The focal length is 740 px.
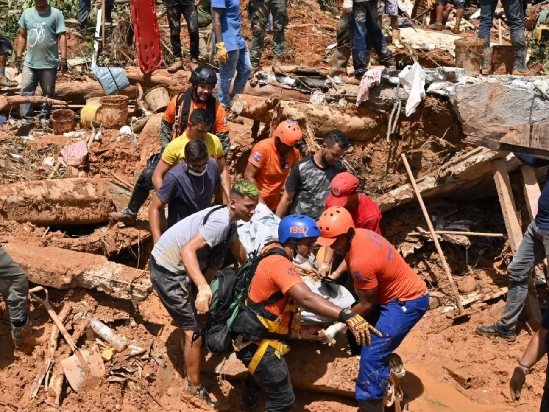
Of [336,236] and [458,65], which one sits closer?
[336,236]

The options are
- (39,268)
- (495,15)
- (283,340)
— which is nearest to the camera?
(283,340)

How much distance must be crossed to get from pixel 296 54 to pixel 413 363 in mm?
7310

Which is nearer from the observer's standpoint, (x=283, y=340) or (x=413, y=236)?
(x=283, y=340)

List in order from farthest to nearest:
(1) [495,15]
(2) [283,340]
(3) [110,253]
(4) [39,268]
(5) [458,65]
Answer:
(1) [495,15]
(5) [458,65]
(3) [110,253]
(4) [39,268]
(2) [283,340]

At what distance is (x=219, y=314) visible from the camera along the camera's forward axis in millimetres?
5458

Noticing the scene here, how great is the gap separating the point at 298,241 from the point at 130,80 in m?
6.56

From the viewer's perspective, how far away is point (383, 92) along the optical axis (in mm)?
8712

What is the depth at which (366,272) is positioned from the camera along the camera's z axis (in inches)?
216

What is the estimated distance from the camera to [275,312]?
206 inches

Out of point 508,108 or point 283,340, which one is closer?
point 283,340

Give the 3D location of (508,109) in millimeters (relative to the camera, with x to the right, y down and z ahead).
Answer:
(2534, -1045, 8147)

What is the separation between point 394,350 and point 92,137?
5076mm

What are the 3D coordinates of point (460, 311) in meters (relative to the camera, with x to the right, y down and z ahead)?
(1.95, 1.11, 7.93)

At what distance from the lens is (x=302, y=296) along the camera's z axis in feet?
16.1

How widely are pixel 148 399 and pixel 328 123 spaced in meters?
3.96

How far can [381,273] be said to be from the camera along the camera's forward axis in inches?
221

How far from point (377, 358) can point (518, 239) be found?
2.87 m

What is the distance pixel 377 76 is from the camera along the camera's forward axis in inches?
337

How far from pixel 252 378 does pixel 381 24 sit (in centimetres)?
826

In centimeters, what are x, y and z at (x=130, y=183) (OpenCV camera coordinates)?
(-161, -25, 822)

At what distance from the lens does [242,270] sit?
215 inches

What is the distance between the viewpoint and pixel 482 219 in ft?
29.1
